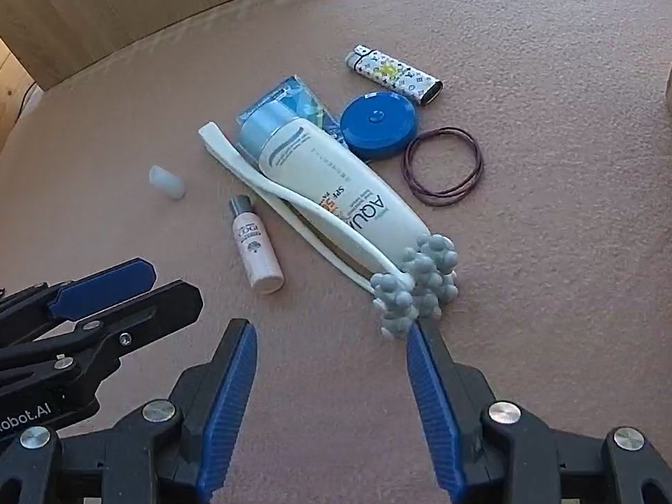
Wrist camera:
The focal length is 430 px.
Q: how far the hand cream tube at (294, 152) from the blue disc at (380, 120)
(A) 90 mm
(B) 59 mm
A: (B)
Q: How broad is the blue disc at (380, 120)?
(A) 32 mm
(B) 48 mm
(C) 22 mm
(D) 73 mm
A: (B)
